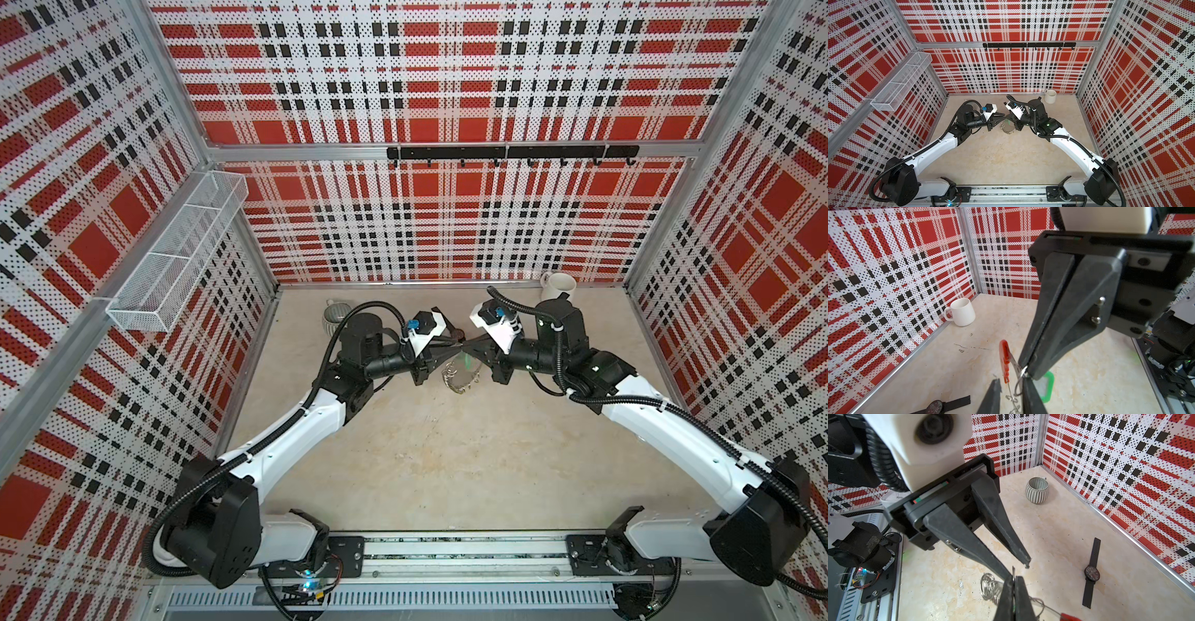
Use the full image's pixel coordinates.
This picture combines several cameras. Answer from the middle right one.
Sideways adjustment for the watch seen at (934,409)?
191 mm to the left
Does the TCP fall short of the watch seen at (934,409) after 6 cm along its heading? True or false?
true
